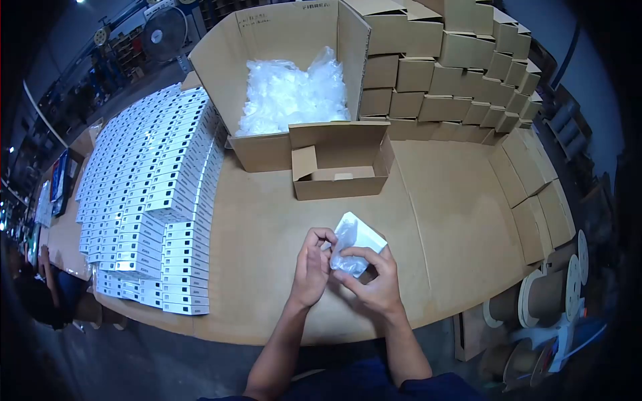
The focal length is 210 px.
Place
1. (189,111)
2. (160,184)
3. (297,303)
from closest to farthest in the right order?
(297,303)
(160,184)
(189,111)

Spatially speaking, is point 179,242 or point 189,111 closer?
point 179,242

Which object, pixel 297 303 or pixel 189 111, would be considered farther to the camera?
pixel 189 111

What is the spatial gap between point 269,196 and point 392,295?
393 mm

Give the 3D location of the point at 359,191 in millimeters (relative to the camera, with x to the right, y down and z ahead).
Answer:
(107, -25, 507)

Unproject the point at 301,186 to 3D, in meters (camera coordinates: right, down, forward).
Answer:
(-0.035, -0.034, 0.504)

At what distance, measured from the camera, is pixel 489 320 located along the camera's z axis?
86.7cm

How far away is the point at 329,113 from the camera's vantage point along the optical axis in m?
0.474

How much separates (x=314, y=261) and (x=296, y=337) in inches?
6.56

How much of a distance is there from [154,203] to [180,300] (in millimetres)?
215

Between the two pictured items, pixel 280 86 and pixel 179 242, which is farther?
pixel 280 86

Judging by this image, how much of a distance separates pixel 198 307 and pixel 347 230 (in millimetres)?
369

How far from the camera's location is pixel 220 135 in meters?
0.552

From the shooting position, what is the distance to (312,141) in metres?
0.455

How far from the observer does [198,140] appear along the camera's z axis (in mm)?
446

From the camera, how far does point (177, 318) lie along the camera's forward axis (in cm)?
38.4

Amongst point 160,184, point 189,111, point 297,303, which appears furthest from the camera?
point 189,111

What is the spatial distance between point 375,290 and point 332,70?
526mm

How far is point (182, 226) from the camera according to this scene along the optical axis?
0.410 metres

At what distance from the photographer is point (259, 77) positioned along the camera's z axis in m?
0.488

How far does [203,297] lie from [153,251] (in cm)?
16.1

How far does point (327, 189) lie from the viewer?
0.500 metres

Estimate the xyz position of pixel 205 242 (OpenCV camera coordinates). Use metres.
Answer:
(-0.280, 0.105, 0.461)
